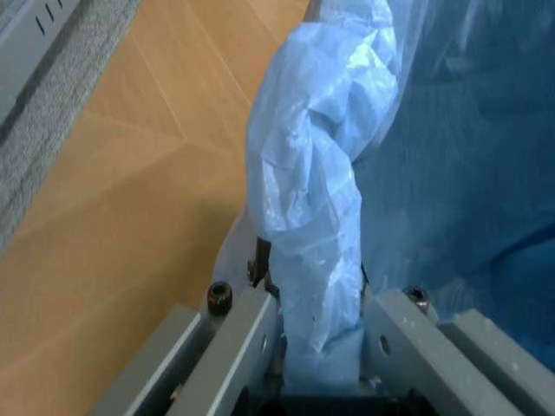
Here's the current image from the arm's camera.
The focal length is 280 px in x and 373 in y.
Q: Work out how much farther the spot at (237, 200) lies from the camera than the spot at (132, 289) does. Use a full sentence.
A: The depth of the spot at (237, 200) minus the depth of the spot at (132, 289) comes out to 7.5 cm.
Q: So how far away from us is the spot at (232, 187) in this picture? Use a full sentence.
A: The distance from the camera to the spot at (232, 187) is 51.1 cm.
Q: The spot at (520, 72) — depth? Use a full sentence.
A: Seen from the camera, the spot at (520, 72) lies at a depth of 15.9 cm.
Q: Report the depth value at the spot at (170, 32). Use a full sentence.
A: The spot at (170, 32) sits 62.9 cm from the camera.
